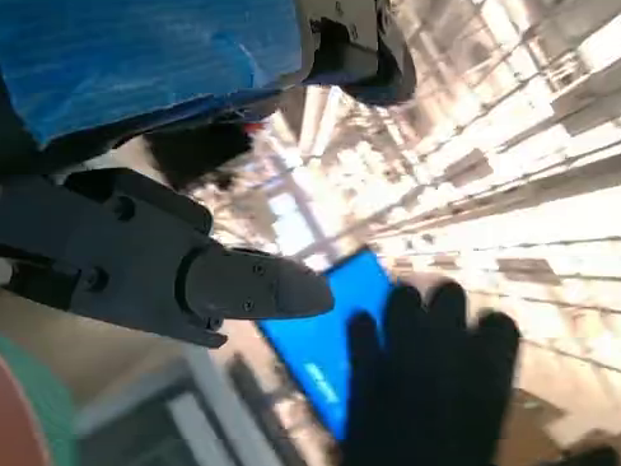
Operator: How far off is the point at (575, 205) from whoever took this picture (m)?
Robot: 3.43
Operator: How far away does the point at (294, 107) sit from the point where this was shot (m)?
Robot: 5.32
Operator: In this image, which is closer: the point at (414, 175) or the point at (284, 438)?
Robot: point at (284, 438)
Operator: The point at (188, 360) is it farther from camera than the point at (418, 210)? Reply YES or NO.
Robot: NO.
Operator: Guess how far the point at (346, 154) is from the lens. Give it in m.
Robot: 5.45
Operator: I want to know how far the point at (188, 360) is from the point at (294, 107). Give it in m.
Robot: 4.59
Operator: Estimate the real-world distance between the point at (414, 175) and the point at (418, 210). Give it in m.
Robot: 0.41
